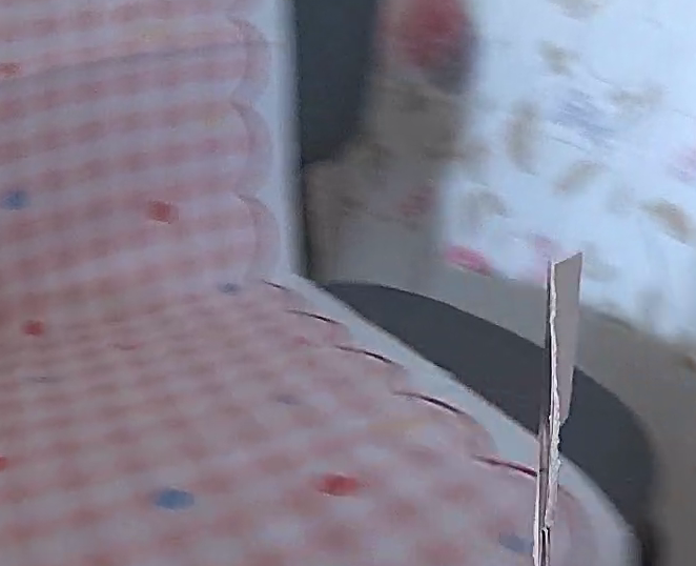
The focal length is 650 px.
depth of the spot at pixel (586, 460)
(in metres) Round it. -> It's 0.29m away.
Range to the spot at pixel (247, 446)? (in metres) Round it. -> Its depth is about 0.30m.
Which would the camera see as farther away: the spot at pixel (417, 262) or the spot at pixel (633, 336)? -> The spot at pixel (417, 262) is further.
Say how far the spot at pixel (633, 336) is from the spot at pixel (424, 9). (in metres) Round it. -> The distance is about 0.46m.
How far away does the spot at pixel (321, 149) sit from the point where this was shot? (in metres) Round it. -> Depth: 0.53m.
what is distance of the spot at pixel (387, 338) to the camera
(in metres) Round it. -> It's about 0.42m away.
